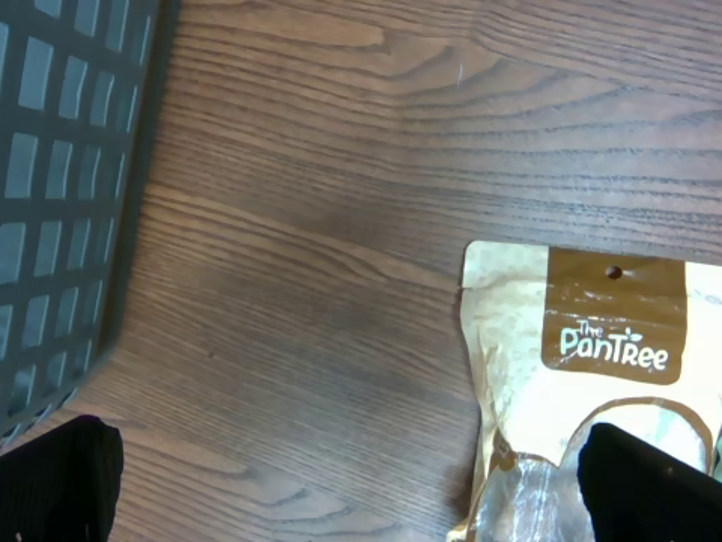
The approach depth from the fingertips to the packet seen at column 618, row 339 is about 5.3 inches.
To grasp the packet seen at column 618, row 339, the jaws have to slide right.
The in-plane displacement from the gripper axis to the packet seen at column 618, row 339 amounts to 5.5 inches right and 2.6 inches down.
